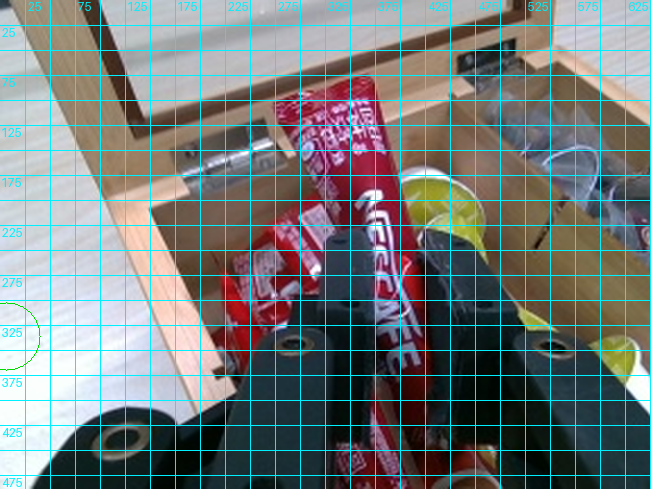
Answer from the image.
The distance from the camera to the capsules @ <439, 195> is 8.3 in.
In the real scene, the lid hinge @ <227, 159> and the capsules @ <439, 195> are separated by 3.5 in, point to point.
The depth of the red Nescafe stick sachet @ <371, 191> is 4.4 in.
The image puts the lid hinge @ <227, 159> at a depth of 7.5 in.
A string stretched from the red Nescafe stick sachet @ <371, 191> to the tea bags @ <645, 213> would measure 5.9 in.
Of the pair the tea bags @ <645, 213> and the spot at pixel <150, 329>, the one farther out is the spot at pixel <150, 329>.
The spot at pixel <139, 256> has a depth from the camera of 6.4 in.
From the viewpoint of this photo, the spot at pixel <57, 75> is 6.3 in away.
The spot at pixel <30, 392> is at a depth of 8.3 in.
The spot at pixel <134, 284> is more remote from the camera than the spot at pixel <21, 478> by 2.1 in.
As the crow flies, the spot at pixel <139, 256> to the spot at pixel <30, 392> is 3.8 in.
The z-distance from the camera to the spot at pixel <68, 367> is 8.5 in.
